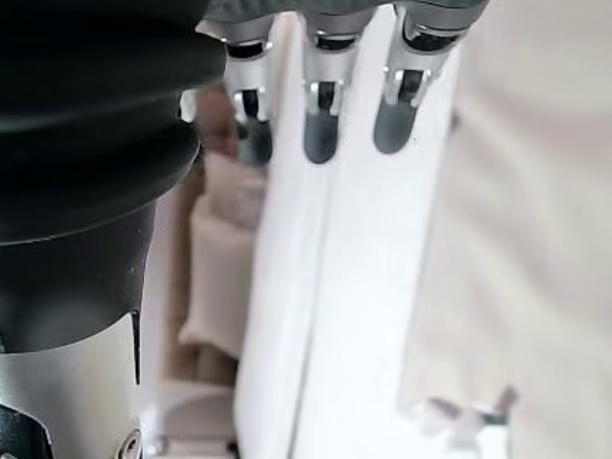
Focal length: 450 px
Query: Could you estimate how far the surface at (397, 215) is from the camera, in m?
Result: I'd say 0.701 m.
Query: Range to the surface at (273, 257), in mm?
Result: Somewhere near 1173 mm.
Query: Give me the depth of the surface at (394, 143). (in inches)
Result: Maybe 6.7 in.
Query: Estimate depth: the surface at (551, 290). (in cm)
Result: 44.6 cm or so.
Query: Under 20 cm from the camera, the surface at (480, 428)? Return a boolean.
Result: False
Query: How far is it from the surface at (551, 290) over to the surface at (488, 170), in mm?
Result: About 163 mm.
